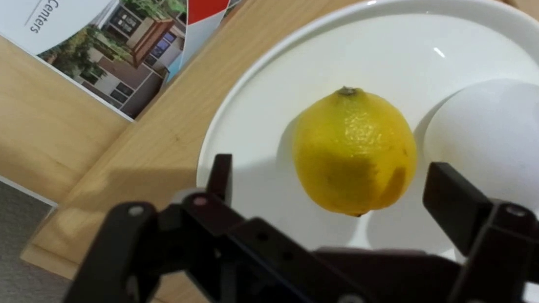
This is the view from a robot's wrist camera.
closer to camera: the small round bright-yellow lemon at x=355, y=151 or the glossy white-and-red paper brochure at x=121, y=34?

small round bright-yellow lemon

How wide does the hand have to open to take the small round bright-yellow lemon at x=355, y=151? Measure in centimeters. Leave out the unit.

6.9

